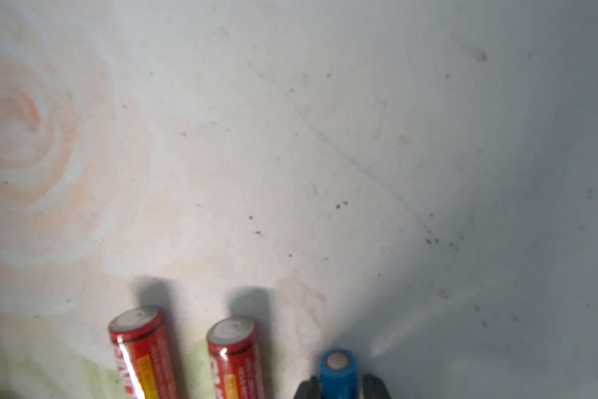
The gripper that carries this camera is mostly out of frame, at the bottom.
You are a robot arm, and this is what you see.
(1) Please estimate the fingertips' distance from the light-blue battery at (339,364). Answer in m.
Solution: 0.011 m
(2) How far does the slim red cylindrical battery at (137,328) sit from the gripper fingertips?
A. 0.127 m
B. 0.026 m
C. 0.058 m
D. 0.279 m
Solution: C. 0.058 m
